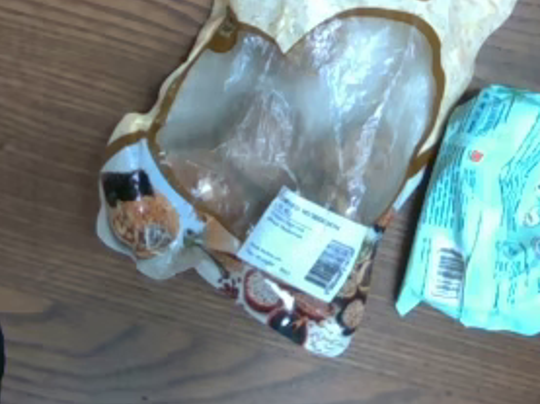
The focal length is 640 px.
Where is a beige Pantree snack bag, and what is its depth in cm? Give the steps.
Position in the image: (260, 174)
Opposite edges: (200, 37), (431, 145)
Size in pixels = √((431 - 200)² + (145 - 37)²) = 255 px
Actual size ≈ 11.8 cm
Distance = focal length · actual size / size in pixels = 640 · 11.8 / 255 = 29.6 cm
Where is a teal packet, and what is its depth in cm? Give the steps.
Position in the image: (529, 141)
Opposite edges: (483, 326), (539, 95)
Size in pixels = √((539 - 483)² + (326 - 95)²) = 238 px
Actual size ≈ 11.0 cm
Distance = focal length · actual size / size in pixels = 640 · 11.0 / 238 = 29.6 cm
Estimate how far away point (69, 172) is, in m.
0.301
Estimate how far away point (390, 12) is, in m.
0.285
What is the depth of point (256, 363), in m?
0.308
